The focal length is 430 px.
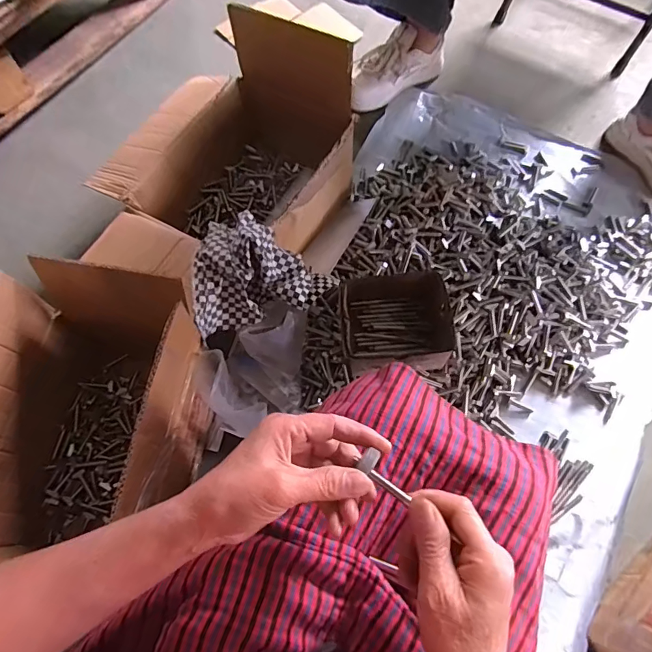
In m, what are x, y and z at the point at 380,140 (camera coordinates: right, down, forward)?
(0.119, -0.403, 1.006)

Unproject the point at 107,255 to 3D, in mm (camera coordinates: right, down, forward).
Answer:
(-344, -106, 680)

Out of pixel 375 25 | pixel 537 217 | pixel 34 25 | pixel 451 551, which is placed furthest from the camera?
pixel 375 25

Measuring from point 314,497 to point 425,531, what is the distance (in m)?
0.073

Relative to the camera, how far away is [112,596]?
25.3 cm

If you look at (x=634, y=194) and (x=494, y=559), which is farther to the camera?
(x=634, y=194)

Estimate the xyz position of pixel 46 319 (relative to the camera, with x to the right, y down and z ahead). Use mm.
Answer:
(-408, -6, 620)

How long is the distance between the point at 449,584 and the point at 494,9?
138.5cm

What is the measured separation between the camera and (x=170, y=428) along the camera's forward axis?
550mm

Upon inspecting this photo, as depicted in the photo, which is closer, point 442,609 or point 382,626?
point 442,609

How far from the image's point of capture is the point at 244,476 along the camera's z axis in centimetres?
25.6

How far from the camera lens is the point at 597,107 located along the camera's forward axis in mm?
1047

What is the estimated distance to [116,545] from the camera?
0.831 ft

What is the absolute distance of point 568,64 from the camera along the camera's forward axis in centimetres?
111.6

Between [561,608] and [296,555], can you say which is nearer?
[296,555]

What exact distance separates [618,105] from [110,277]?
3.723 feet

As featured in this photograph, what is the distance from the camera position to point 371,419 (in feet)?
1.221

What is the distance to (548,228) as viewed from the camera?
2.907 feet

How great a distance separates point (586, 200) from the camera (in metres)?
0.943

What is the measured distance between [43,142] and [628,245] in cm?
123.2

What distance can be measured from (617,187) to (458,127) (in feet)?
1.171

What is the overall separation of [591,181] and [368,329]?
0.639 metres

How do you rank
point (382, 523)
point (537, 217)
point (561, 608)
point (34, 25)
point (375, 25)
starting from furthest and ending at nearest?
1. point (375, 25)
2. point (34, 25)
3. point (537, 217)
4. point (561, 608)
5. point (382, 523)
